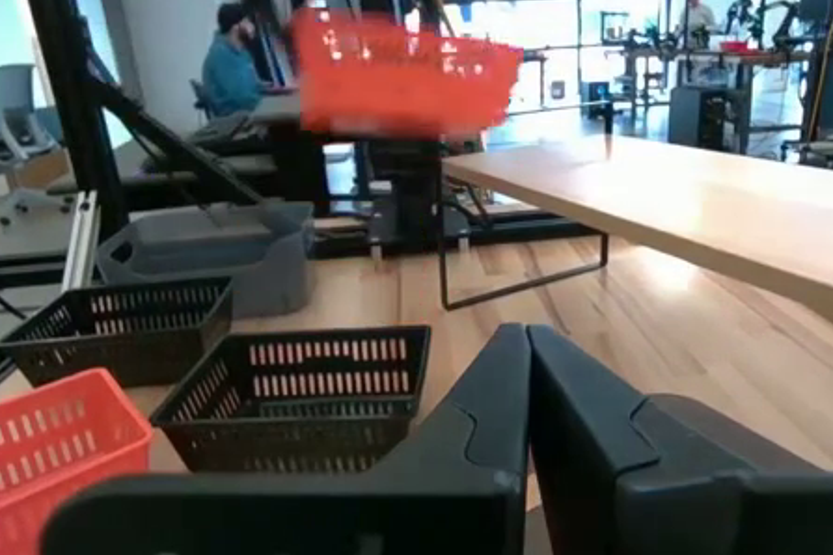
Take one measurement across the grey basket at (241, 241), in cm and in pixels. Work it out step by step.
Real size ≈ 21.0 cm
Opposite edges: (99, 269), (308, 256)
Size in pixels = √((308 - 99)² + (269 - 256)²) = 209 px
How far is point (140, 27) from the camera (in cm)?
371.6
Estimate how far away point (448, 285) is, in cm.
64.4
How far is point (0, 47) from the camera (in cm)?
370.0
